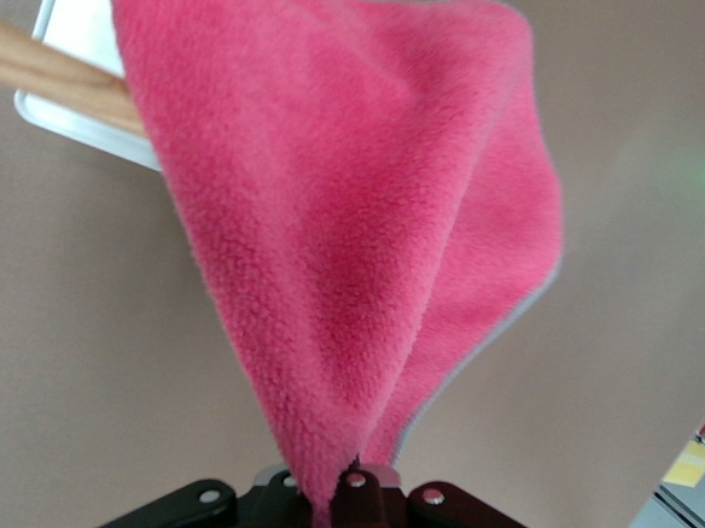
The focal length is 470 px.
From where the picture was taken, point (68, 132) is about 23.7 cm away.
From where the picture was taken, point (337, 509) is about 10.4 cm away.
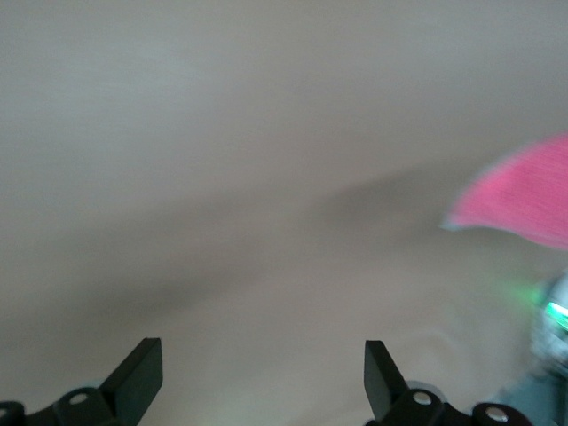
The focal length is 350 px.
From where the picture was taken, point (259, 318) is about 58.7 cm away.
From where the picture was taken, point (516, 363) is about 85.4 cm away.
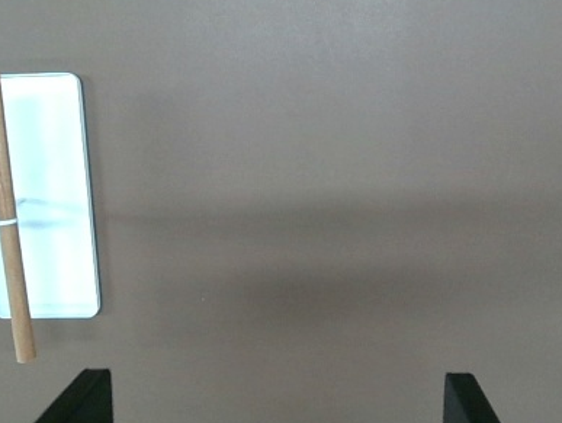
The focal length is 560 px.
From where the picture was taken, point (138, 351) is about 58.9 cm away.
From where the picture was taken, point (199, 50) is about 51.6 cm away.
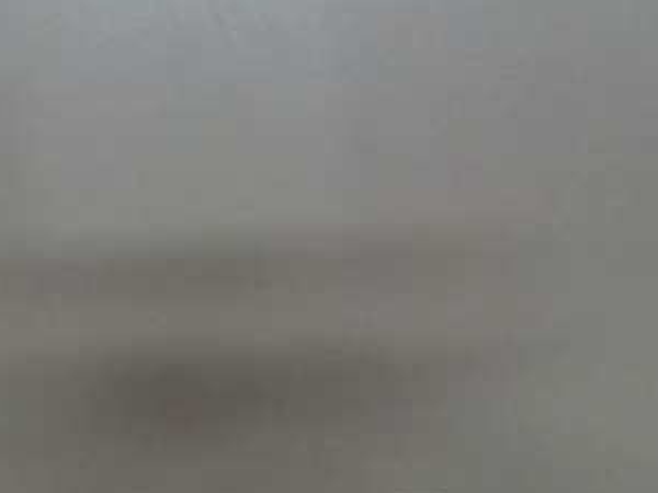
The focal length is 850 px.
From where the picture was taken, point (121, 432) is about 55.3 cm away.
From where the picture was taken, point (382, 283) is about 55.1 cm away.
